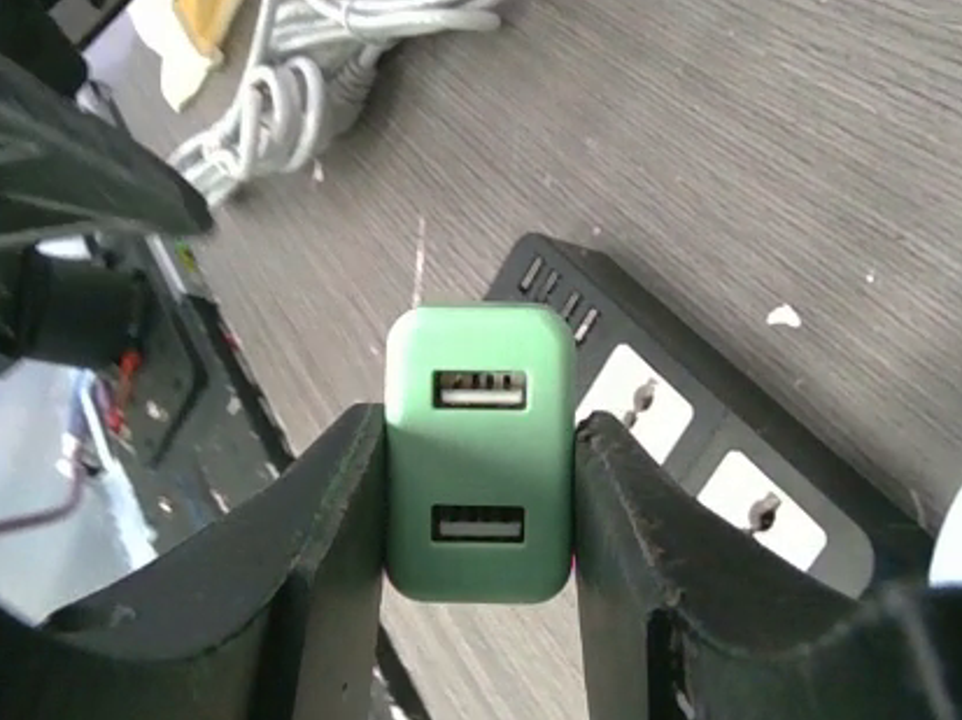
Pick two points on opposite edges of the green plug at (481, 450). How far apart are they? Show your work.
Actual size ~ 3.9 cm
Edges: (481, 304), (481, 602)
Size in the image = 602 - 304 = 298 px
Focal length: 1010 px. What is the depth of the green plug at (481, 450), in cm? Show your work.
Distance = focal length * actual size / size in the image = 1010 * 3.9 / 298 = 13.2 cm
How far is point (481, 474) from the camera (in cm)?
13.3
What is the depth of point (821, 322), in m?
0.277
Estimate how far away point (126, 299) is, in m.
0.586
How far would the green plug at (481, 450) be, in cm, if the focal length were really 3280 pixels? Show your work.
Distance = focal length * actual size / size in the image = 3280 * 3.9 / 298 = 42.9 cm
